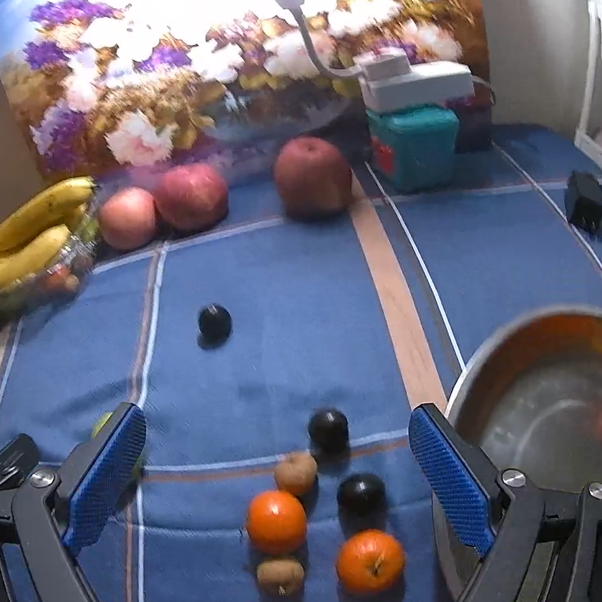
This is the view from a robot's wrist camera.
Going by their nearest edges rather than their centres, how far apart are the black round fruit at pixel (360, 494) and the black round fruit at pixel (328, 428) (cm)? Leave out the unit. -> 2
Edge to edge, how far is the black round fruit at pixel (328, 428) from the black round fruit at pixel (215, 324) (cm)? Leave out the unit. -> 10
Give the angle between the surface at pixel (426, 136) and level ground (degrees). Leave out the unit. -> 89
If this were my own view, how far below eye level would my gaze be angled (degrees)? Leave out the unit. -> 51
